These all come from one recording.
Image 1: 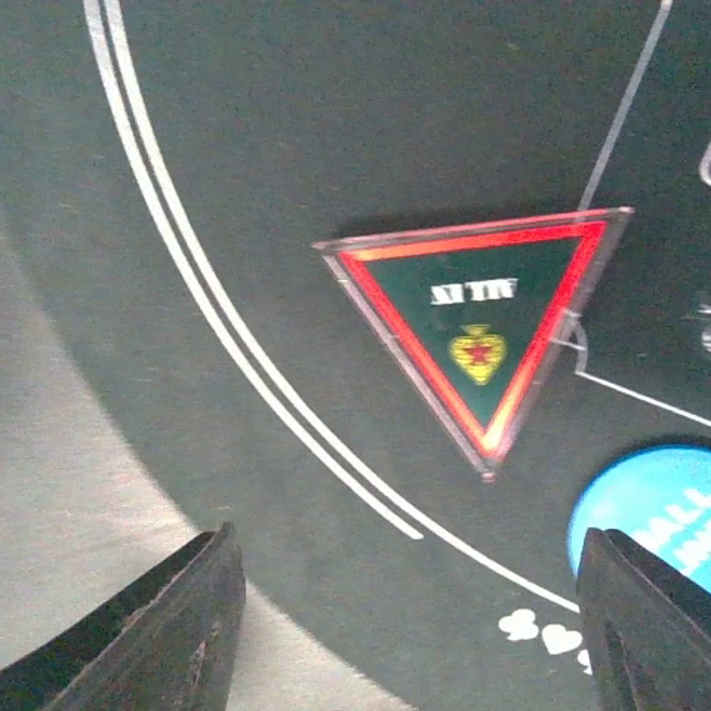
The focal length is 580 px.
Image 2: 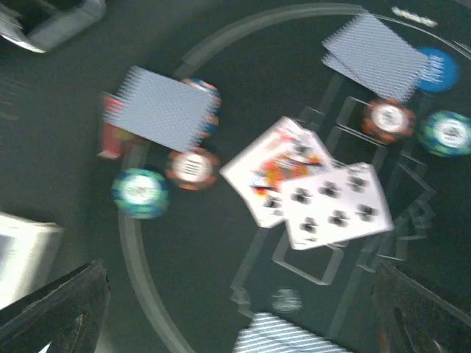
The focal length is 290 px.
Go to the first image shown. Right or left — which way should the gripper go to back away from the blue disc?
left
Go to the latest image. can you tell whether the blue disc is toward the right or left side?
right
